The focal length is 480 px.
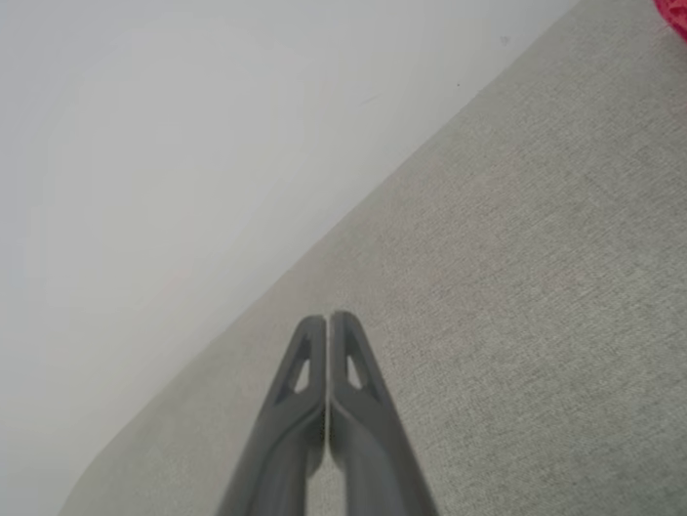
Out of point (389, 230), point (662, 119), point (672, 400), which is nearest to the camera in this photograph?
point (672, 400)

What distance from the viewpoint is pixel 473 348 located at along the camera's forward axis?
0.757ft

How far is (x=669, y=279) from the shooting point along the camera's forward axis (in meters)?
0.182

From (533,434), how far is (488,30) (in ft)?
1.631

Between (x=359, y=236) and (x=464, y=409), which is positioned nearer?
(x=464, y=409)

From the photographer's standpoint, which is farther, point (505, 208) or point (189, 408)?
point (189, 408)

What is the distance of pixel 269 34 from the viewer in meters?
0.507

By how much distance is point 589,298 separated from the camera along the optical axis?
20.2cm

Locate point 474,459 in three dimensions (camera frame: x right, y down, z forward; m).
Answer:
(0.054, 0.082, 0.202)

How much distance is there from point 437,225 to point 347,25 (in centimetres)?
32.3

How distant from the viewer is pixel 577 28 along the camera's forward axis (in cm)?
33.4

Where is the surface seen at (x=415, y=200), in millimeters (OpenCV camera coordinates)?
(53, -42, 356)

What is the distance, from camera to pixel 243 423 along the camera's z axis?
0.352m

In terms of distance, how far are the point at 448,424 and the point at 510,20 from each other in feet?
1.632

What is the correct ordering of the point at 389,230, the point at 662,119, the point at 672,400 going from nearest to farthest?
the point at 672,400
the point at 662,119
the point at 389,230

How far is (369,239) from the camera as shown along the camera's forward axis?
1.227 feet

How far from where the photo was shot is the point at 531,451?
18.7 cm

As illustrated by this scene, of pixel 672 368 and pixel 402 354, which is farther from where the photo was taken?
pixel 402 354

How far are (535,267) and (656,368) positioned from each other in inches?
2.84

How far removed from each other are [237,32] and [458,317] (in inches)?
15.86

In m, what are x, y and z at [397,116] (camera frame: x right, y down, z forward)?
(0.064, -0.167, 0.566)

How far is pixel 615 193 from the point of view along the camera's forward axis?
0.222 m

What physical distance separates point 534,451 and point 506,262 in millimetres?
93
